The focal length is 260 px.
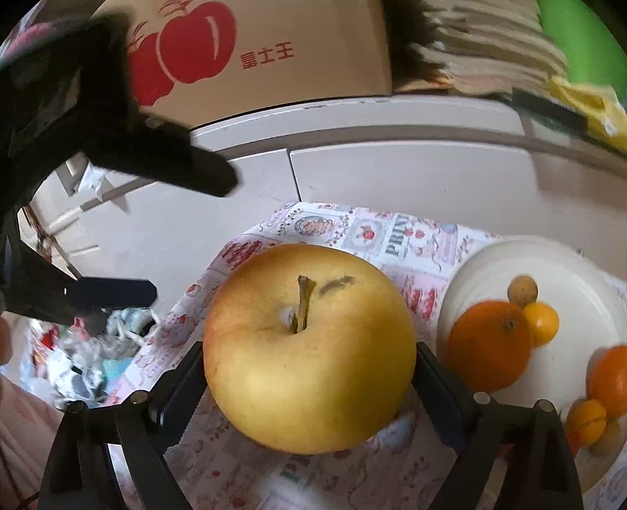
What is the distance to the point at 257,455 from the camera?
10.7 centimetres

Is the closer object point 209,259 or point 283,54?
point 283,54

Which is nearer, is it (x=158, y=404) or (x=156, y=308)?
(x=158, y=404)

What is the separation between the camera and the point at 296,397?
0.064 metres

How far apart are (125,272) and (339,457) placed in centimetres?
53.4

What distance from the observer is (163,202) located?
299 millimetres

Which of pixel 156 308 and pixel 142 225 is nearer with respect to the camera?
pixel 142 225

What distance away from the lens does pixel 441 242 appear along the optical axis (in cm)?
19.6

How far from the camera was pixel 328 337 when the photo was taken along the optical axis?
0.073 m

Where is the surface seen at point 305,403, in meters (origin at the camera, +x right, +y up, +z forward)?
(-0.002, -0.042, 0.064)

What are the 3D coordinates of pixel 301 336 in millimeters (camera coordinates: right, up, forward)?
(-4, -25, 76)

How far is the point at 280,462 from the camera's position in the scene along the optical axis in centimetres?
10.3

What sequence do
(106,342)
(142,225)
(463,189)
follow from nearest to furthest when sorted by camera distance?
(463,189)
(142,225)
(106,342)

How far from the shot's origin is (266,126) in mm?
222

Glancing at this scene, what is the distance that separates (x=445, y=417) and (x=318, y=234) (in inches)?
7.41

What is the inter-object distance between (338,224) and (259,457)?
0.197 meters

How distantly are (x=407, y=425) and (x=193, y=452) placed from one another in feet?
0.417

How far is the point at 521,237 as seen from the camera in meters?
0.155

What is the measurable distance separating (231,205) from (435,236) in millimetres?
228

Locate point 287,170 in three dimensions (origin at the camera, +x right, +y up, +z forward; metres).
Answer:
(-0.027, 0.089, 0.258)

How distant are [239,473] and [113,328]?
27.15 inches

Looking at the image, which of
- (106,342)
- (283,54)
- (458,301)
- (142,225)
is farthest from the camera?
(106,342)

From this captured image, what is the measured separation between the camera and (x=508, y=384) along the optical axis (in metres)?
0.089
